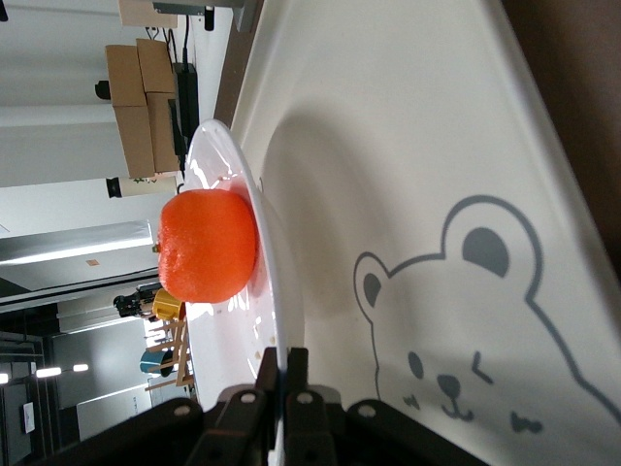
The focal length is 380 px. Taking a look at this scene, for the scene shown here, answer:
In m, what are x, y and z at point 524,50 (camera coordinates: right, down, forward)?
(0.050, -0.044, 0.089)

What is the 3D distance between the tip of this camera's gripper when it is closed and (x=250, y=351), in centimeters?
10.9

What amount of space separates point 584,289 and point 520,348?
0.090 ft

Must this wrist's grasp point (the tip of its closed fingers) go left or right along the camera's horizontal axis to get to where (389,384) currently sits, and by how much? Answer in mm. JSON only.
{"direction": "right", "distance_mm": 45}

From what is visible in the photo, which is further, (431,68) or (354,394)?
(354,394)

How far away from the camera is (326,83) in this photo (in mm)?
178

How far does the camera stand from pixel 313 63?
0.616ft

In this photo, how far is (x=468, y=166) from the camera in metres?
0.109

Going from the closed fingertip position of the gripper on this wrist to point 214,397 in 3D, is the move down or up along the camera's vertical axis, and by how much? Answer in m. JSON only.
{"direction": "down", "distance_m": 0.065}

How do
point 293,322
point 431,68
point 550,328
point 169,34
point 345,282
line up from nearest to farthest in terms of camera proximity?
point 550,328
point 431,68
point 293,322
point 345,282
point 169,34

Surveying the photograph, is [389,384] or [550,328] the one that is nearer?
[550,328]

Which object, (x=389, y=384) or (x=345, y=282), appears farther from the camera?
(x=345, y=282)

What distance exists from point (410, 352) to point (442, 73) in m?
0.103

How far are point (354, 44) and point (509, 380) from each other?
0.437 ft

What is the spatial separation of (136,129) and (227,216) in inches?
29.77

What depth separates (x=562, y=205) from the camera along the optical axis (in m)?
0.080

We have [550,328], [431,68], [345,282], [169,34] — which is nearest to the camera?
[550,328]

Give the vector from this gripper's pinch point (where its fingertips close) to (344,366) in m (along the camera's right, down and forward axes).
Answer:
(0.029, 0.014, 0.045)

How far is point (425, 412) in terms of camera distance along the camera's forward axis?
0.147m

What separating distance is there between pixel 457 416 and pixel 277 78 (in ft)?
0.685

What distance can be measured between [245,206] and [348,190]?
0.269ft

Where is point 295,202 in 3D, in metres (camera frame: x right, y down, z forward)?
(-0.011, -0.020, 0.238)

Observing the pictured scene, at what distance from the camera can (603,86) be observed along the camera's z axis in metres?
0.074

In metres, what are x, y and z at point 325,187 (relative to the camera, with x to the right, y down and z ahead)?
(0.007, -0.024, 0.196)

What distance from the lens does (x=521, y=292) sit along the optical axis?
99 mm

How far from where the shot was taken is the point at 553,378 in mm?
94

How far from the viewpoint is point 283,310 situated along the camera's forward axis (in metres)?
0.149
